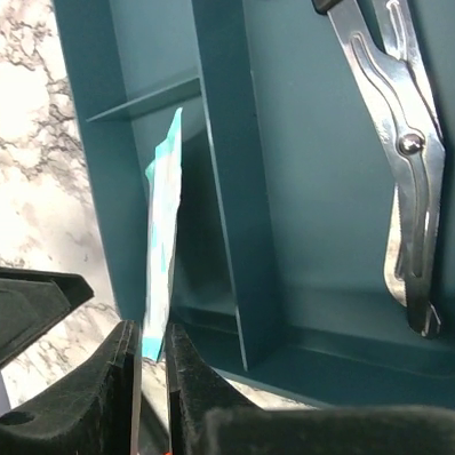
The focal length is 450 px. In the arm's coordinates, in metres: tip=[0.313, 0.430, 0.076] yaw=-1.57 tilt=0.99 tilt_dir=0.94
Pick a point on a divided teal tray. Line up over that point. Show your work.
Divided teal tray: at (284, 303)
Going straight down, the gripper lands at: (262, 293)
Offset right in the picture ≈ 0.011 m
Offset up in the picture ≈ -0.001 m
Picture right, in the arm's axes = (cos(yaw), sin(yaw)) = (cos(-1.57), sin(-1.57)) = (0.001, -1.000)
Picture up, in the arm's axes = (-sin(yaw), cos(yaw)) = (1.000, 0.001)
Move = offset right × picture right + offset up × picture up = 0.011 × (0.001, -1.000) + (-0.001) × (1.000, 0.001) = (-0.001, -0.011) m
Target = tip + move = (0.313, 0.430) + (-0.001, -0.011) = (0.312, 0.419) m
Length of the move = √((-0.001)² + (-0.011)²) = 0.011 m
Already lined up (within 0.02 m)? 0.011 < 0.02, so yes
